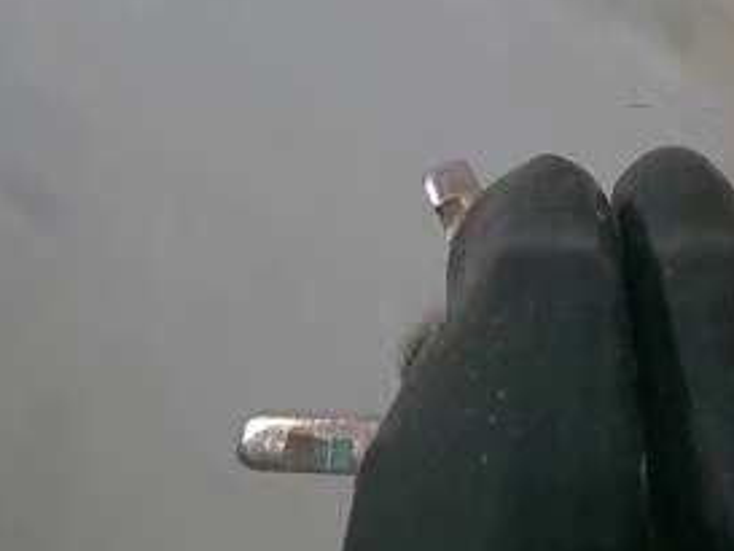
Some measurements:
Question: Tell me which of point column 65, row 55 and point column 337, row 57 sits nearer to the lens.
Answer: point column 337, row 57

Question: the camera and point column 380, row 108 more than 21 inches apart? Answer yes or no.
Answer: no

Question: Depth-wise, point column 73, row 63 or point column 533, row 294: which comes first?
Answer: point column 533, row 294

Question: Point column 205, row 192 nearer to the lens than point column 65, row 288? Answer yes or no.
Answer: yes

